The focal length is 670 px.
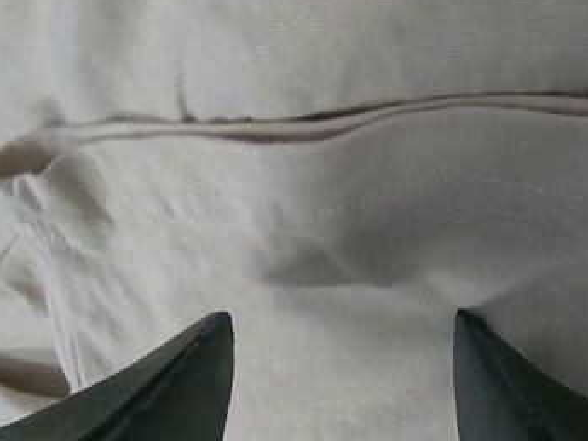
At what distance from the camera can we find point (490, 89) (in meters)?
0.116

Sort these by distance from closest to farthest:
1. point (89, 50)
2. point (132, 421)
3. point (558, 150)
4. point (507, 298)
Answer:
point (132, 421) < point (558, 150) < point (507, 298) < point (89, 50)

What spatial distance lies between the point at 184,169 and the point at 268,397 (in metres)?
0.069

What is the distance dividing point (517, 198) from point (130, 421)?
0.076 meters

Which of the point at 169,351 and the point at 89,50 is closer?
the point at 169,351

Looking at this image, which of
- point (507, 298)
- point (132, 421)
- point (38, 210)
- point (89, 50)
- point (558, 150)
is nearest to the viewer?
point (132, 421)

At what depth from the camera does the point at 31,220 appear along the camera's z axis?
18.1 centimetres

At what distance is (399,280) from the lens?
0.472 ft

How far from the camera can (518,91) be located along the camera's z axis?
0.374 feet

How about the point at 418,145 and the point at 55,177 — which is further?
the point at 55,177

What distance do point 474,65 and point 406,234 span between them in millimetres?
37

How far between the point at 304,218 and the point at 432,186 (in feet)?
0.096

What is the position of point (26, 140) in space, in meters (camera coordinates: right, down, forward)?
(-0.066, -0.020, 0.176)

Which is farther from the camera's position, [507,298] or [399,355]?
[399,355]

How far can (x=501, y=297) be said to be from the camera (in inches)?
5.24

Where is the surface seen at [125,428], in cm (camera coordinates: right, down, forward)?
(-2.1, 2.6, 8.6)

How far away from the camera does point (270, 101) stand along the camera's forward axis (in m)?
0.141

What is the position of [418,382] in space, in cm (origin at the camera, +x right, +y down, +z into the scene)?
(3.1, 4.0, 16.1)

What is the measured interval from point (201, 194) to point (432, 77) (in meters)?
0.062

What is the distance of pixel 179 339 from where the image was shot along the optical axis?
12.6 cm

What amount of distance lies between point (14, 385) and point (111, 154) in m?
0.156

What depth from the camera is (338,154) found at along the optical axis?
13.3cm

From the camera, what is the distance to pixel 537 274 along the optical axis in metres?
0.126
